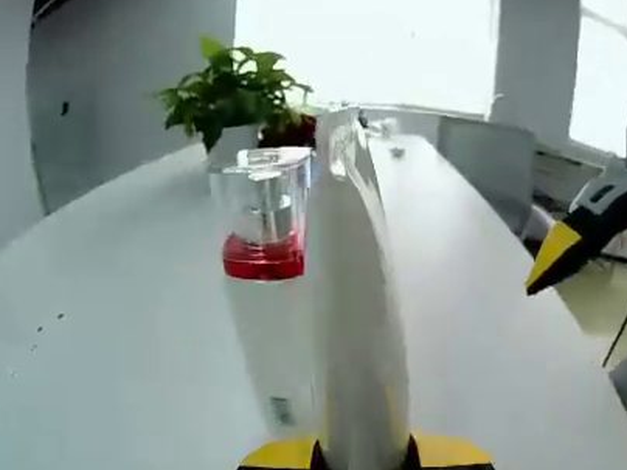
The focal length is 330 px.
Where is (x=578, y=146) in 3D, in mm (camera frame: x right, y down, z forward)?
(1786, -732, 1694)

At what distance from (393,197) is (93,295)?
0.531 m

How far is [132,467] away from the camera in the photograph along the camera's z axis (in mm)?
153

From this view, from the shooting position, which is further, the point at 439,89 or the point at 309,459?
the point at 439,89

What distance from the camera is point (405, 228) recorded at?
483mm

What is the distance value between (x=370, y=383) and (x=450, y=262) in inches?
13.97

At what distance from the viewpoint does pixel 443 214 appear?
53.9 cm

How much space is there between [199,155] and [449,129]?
100.0 cm

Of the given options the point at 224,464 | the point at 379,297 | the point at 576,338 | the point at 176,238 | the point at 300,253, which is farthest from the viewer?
the point at 176,238

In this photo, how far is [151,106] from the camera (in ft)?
6.846

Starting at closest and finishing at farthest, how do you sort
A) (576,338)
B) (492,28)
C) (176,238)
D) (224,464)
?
1. (224,464)
2. (576,338)
3. (176,238)
4. (492,28)

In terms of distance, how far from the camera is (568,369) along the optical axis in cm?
20.5

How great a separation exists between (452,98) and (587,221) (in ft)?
6.997

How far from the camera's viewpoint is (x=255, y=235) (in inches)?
5.09

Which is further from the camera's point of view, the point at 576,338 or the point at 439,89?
the point at 439,89

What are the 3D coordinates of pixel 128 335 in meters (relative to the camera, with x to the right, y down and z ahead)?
(-0.187, 0.089, 0.277)

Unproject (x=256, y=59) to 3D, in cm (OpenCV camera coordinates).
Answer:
(-15.6, -45.6, 75.4)

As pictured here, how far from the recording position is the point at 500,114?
178.1 centimetres

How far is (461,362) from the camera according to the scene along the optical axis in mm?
233

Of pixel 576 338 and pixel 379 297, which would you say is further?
pixel 576 338

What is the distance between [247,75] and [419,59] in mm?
1574

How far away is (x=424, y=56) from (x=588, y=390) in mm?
2163

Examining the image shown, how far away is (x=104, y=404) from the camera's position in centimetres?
20.0
